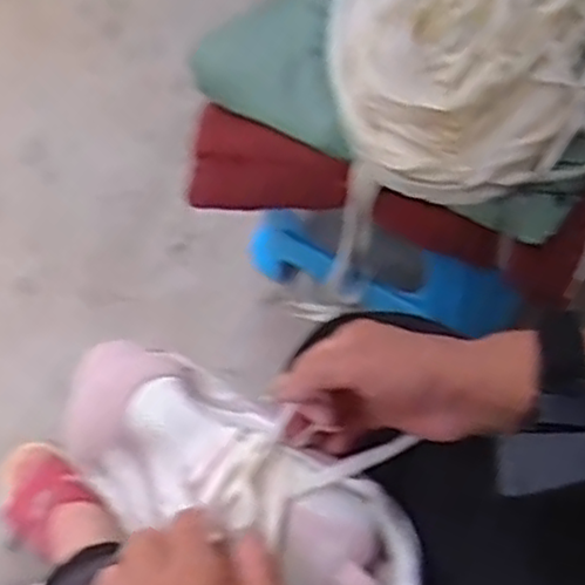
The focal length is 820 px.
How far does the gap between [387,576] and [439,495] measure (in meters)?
0.057

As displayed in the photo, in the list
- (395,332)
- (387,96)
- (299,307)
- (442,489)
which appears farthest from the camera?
(299,307)

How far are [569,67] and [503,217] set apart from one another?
4.88 inches

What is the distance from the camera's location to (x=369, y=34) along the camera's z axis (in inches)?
25.03

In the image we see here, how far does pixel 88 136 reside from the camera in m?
1.074

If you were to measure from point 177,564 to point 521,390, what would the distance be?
184 mm

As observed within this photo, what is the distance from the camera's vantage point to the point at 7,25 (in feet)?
3.590

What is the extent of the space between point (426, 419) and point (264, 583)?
0.394 feet

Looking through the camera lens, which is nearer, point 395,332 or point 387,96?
point 395,332

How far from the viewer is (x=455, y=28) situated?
64.4 centimetres

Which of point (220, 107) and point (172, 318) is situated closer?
point (220, 107)

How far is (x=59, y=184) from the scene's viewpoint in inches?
41.29

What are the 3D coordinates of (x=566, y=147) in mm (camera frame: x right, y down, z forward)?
(214, -113, 630)

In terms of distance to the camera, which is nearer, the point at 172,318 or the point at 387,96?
the point at 387,96

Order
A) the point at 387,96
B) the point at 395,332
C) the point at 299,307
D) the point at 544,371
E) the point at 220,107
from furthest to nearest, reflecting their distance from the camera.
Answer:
the point at 299,307
the point at 220,107
the point at 387,96
the point at 395,332
the point at 544,371

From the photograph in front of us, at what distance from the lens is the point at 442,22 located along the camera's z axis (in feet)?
2.121

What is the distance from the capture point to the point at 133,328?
0.964 m

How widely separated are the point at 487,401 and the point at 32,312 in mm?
692

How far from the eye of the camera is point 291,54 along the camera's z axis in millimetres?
664

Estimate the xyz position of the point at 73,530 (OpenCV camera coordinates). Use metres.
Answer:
(-0.200, 0.217, 0.754)

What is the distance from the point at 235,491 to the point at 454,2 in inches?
15.97

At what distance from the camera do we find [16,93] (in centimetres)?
104.3

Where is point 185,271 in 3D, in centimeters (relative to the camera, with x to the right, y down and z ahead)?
(-12.4, -2.5, 94.8)
